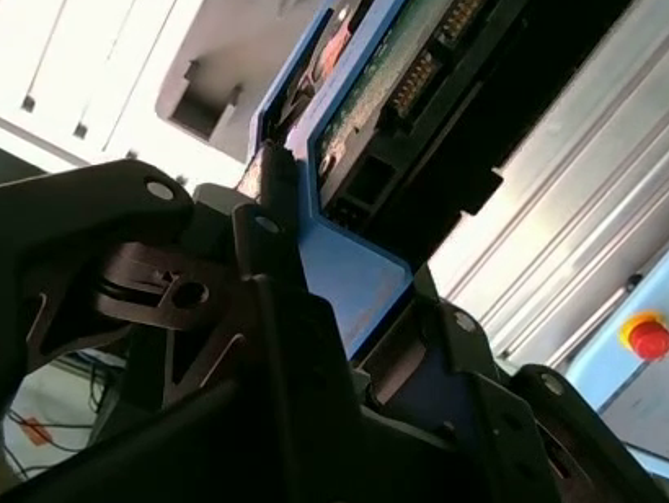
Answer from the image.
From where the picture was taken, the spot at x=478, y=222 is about 51.0 cm away.
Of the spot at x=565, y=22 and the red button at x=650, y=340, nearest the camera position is the spot at x=565, y=22.
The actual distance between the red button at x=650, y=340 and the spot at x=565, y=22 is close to 44.4 cm.
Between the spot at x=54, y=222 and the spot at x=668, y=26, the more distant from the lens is the spot at x=668, y=26.
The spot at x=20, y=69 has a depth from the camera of 43.1 cm.
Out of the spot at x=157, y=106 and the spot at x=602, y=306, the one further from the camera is the spot at x=602, y=306.
